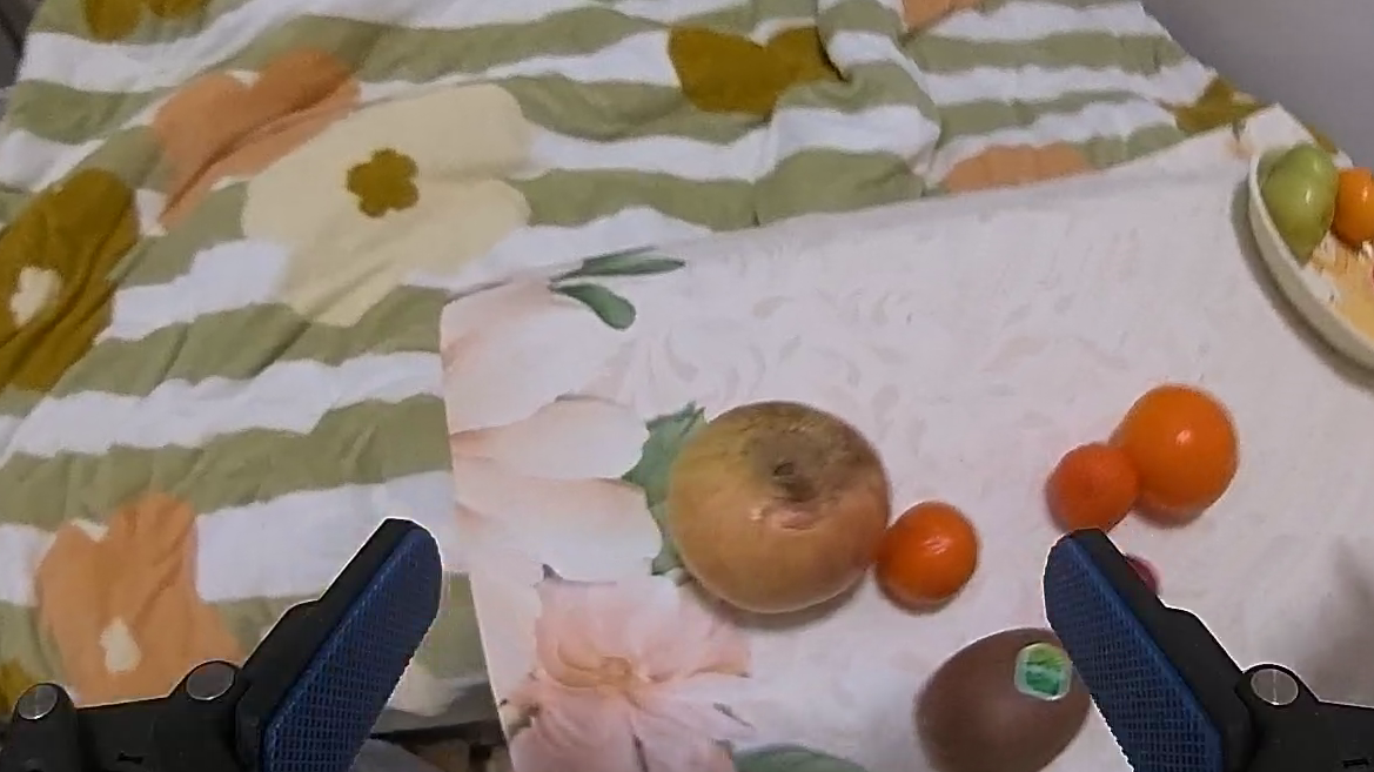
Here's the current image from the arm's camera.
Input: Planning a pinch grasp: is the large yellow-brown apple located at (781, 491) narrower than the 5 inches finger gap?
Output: yes
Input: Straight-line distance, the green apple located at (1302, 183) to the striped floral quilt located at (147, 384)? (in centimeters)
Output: 88.5 centimeters
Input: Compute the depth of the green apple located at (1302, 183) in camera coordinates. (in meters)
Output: 0.349 meters
